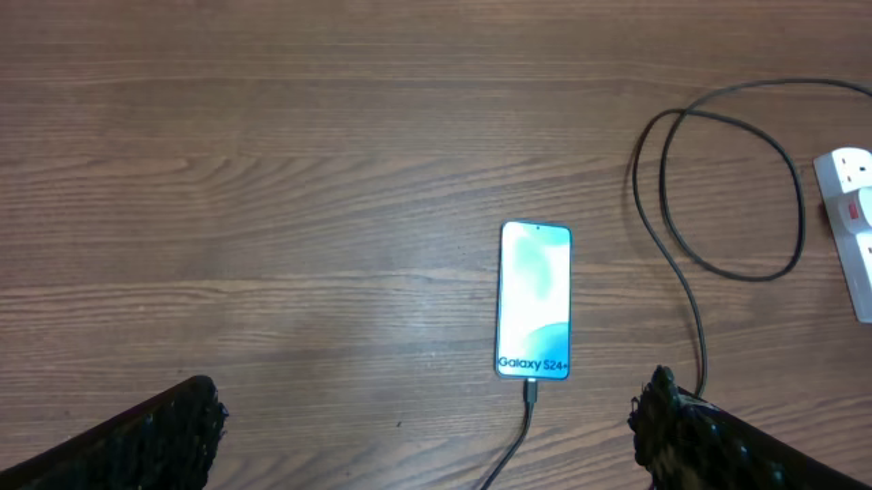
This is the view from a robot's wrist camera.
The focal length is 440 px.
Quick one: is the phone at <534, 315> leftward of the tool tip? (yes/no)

no

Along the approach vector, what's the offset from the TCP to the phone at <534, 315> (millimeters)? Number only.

301

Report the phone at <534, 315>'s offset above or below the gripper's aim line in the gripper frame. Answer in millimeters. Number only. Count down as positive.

188

